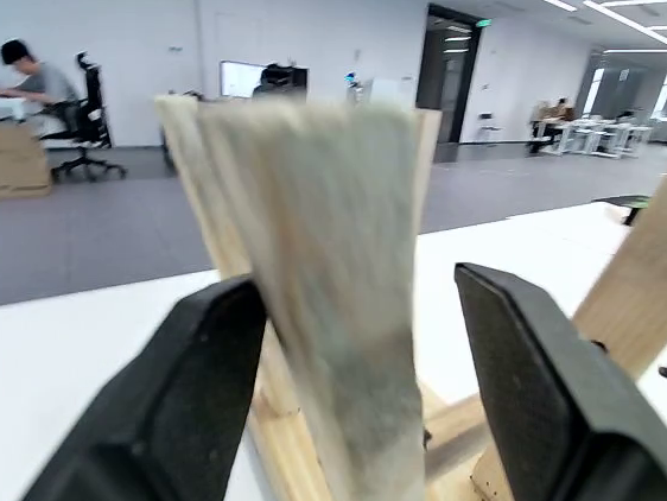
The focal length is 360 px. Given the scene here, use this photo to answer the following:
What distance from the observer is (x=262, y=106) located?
0.203ft

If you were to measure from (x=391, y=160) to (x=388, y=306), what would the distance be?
0.030 meters

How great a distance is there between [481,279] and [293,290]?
0.142 feet

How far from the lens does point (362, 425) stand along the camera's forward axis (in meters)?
0.087

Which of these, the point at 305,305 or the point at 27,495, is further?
the point at 305,305

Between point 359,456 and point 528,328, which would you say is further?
point 359,456

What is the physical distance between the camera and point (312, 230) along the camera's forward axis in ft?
0.221

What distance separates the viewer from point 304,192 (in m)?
0.065

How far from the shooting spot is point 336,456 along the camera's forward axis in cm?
8.8

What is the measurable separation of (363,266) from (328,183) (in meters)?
0.018

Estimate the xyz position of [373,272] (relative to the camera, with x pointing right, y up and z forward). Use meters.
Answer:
(0.008, -0.005, 0.073)

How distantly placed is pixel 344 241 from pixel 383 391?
0.040m

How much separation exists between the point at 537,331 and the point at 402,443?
0.052 m

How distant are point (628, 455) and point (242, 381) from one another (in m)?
0.067

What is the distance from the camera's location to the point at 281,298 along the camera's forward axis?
0.073 meters

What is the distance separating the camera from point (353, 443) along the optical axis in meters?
0.087

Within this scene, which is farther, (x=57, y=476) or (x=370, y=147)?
(x=370, y=147)

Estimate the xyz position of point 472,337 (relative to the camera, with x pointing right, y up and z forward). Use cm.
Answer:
(3.4, -2.1, 8.7)

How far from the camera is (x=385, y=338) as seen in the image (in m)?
0.078

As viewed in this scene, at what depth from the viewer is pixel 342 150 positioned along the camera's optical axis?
0.065 metres

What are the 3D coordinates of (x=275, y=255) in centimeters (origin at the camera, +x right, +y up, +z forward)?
(-1.1, -0.1, 6.9)
